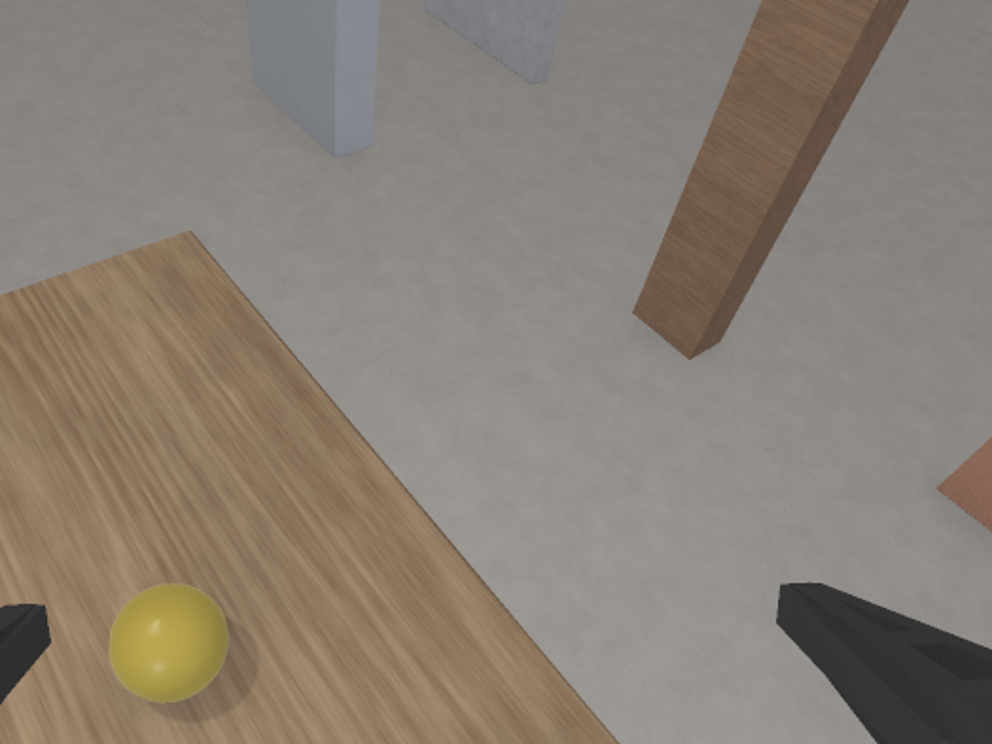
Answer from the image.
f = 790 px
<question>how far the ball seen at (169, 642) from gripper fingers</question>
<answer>17.1 centimeters.</answer>
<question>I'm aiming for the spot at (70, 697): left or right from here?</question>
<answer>Left.</answer>
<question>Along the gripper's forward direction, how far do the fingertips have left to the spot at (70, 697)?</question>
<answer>14.8 centimeters.</answer>
